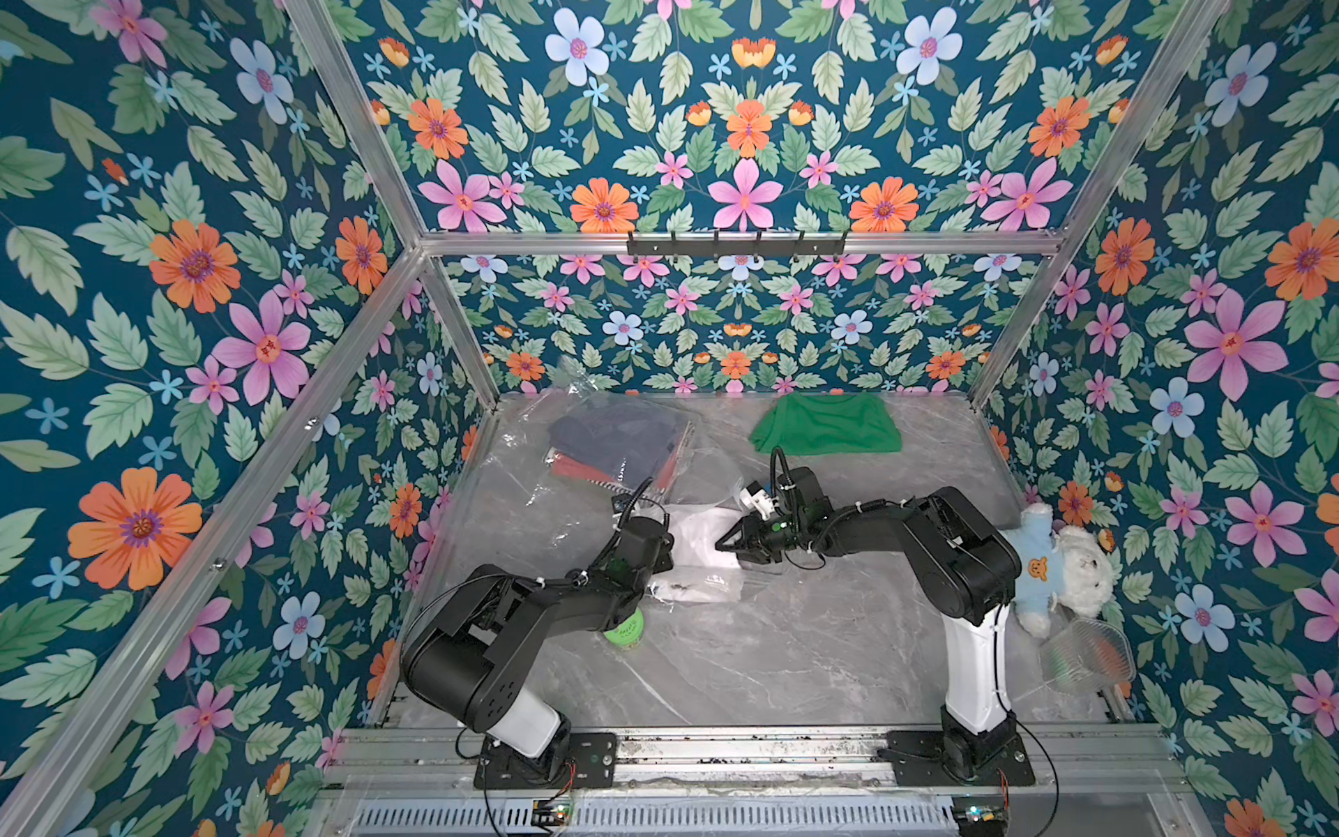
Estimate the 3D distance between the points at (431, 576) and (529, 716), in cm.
53.1
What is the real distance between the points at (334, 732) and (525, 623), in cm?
55.9
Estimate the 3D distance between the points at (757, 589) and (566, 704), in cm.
36.4
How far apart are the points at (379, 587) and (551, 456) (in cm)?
36.9
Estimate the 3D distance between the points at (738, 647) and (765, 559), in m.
0.154
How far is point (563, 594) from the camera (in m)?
0.560
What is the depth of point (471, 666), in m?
0.456
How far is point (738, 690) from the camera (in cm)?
82.3
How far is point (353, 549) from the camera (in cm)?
81.8
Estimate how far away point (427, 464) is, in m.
1.028
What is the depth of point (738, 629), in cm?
88.1
